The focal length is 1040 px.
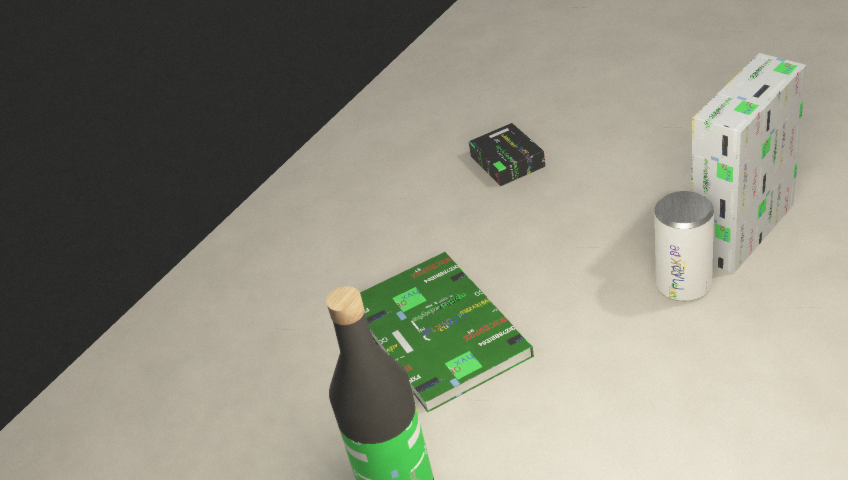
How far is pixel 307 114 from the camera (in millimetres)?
3240

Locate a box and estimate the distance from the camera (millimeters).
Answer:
(507,154), 1473 millimeters

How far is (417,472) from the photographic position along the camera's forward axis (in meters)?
1.013

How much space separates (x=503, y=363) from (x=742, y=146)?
0.360 meters

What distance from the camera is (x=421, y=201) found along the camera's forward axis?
1.469 m

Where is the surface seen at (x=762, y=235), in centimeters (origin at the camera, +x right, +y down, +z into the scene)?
(42.0, -0.6, 129.4)

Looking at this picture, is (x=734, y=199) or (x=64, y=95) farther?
(x=64, y=95)

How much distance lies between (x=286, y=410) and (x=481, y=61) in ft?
2.484

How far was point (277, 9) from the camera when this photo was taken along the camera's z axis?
380.9cm

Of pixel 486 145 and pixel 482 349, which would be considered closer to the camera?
pixel 482 349

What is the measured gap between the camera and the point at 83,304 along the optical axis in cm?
271.6

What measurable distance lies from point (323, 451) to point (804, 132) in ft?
2.632

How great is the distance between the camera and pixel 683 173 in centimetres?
142.5

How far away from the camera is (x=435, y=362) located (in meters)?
1.208

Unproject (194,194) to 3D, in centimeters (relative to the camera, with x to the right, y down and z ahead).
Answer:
(-66.2, -13.1, 301.1)

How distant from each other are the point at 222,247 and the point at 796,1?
101.2 centimetres

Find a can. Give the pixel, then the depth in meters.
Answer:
[684, 245], 1.182 meters

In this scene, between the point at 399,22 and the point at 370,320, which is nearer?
the point at 370,320

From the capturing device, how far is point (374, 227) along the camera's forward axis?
4.731 ft
